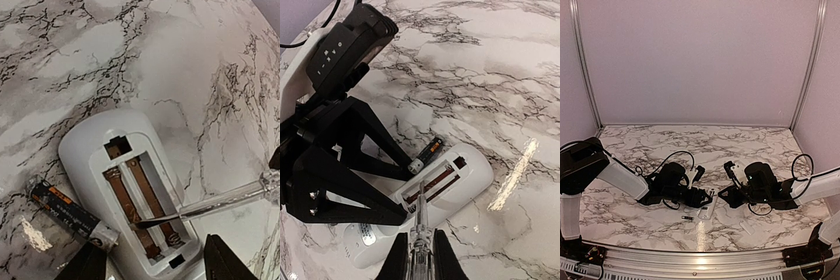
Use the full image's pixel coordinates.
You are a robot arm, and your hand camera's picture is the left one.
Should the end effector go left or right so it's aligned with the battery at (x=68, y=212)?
left
